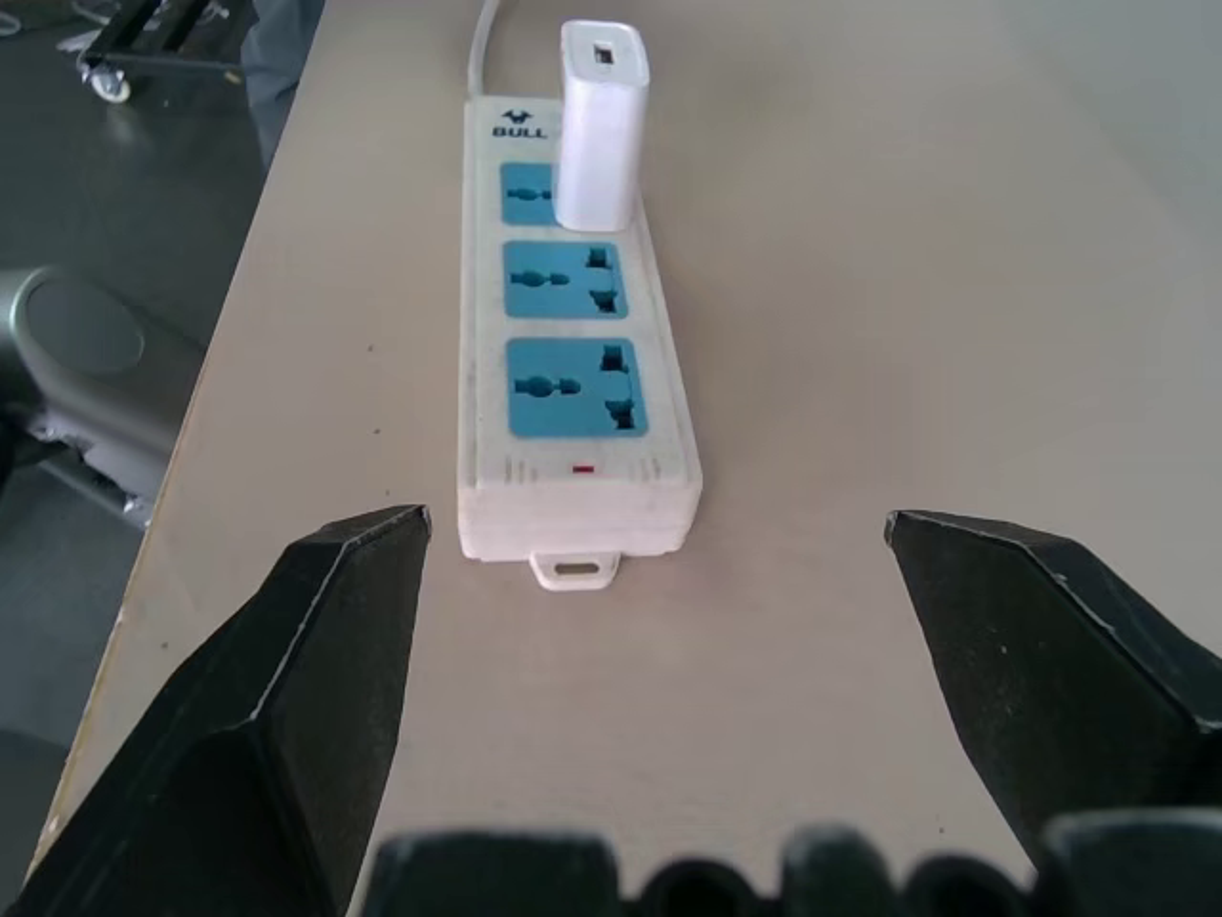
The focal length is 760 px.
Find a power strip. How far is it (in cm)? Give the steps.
Position in the image: (568, 373)
Edge pixels: (461, 342), (671, 342)
Apparent span = 671 - 461 = 210 px
Real span ~ 5.5 cm
Distance = focal length * real span / apparent span = 760 * 5.5 / 210 = 19.9 cm
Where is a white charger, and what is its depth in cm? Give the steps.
Position in the image: (600, 125)
Edge pixels: (561, 124), (641, 128)
Apparent span = sqrt((641 - 561)**2 + (128 - 124)**2) = 80 px
Real span ~ 2.2 cm
Distance = focal length * real span / apparent span = 760 * 2.2 / 80 = 20.9 cm
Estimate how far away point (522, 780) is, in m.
0.164
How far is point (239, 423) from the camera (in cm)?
21.0
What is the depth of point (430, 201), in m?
0.284
